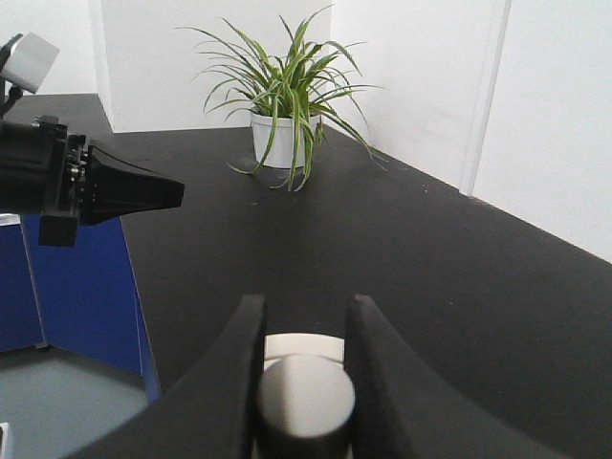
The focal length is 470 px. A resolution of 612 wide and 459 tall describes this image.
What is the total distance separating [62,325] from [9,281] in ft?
0.656

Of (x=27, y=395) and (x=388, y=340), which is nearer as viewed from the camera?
(x=388, y=340)

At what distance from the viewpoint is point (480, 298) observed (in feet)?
2.291

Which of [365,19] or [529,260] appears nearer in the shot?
[529,260]

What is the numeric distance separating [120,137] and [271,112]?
0.489 metres

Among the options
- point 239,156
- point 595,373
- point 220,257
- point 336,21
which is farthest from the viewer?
point 336,21

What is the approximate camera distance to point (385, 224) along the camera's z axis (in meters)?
0.919

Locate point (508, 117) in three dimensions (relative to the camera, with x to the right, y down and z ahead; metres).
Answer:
(0.401, -0.194, 0.952)

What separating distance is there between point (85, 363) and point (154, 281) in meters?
1.075

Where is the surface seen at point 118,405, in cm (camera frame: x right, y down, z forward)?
(-56.0, 56.6, 139.8)

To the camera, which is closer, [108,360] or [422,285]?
[422,285]

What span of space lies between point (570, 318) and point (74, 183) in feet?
2.136

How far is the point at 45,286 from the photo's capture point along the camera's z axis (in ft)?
4.592

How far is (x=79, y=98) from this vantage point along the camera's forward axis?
6.017 ft

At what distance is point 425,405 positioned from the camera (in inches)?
2.96

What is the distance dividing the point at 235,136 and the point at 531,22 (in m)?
0.841

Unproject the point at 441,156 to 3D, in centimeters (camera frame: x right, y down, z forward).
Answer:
(32.2, -14.0, 114.4)

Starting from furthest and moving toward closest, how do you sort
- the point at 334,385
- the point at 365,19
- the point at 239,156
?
the point at 365,19 > the point at 239,156 > the point at 334,385

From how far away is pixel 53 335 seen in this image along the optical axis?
4.865ft

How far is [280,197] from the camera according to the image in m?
1.002

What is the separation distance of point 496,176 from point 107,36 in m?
1.062

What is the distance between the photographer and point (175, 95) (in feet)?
4.643

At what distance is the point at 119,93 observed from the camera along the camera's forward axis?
135.1cm
